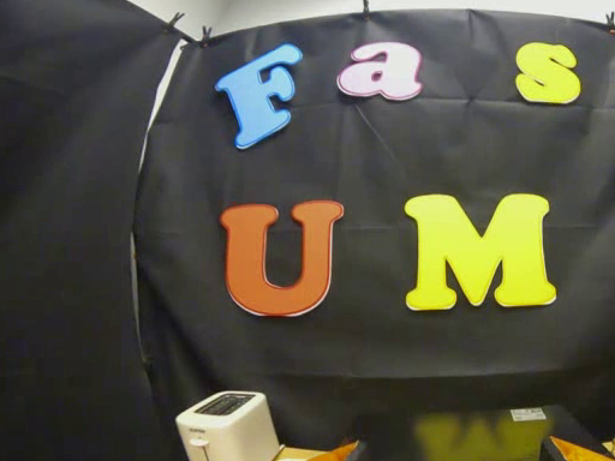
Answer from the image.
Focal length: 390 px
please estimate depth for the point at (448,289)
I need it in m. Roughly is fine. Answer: 0.72 m.
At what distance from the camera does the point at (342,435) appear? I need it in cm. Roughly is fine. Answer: 72 cm.
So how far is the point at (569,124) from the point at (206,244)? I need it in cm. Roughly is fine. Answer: 91 cm.
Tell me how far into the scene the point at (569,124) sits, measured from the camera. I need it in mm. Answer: 719 mm.
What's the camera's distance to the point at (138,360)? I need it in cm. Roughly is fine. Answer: 85 cm.
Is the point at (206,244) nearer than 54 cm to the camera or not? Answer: No.
